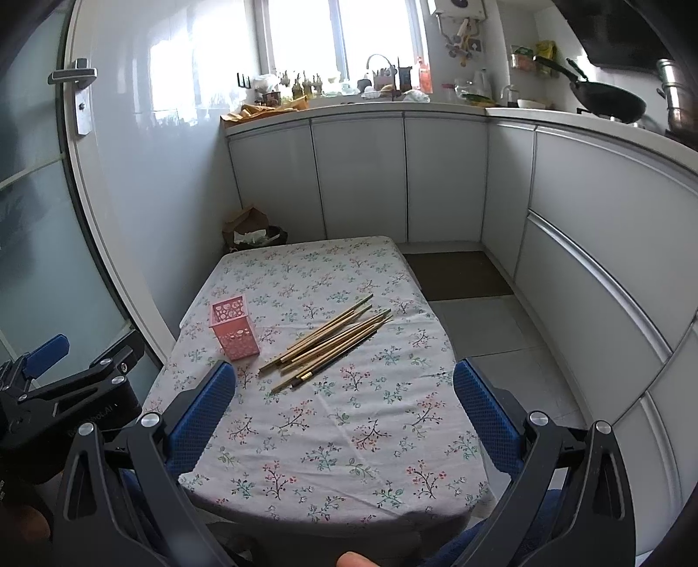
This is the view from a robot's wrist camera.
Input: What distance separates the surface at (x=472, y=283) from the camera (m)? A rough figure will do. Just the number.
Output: 1.12
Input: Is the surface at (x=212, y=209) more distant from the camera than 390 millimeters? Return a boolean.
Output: true
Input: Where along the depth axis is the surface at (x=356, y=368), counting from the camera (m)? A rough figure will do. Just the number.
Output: 0.46
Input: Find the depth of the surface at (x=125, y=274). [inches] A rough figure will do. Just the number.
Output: 16
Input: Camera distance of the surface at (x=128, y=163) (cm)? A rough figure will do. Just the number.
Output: 48
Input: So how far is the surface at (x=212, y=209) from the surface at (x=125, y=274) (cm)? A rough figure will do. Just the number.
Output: 63
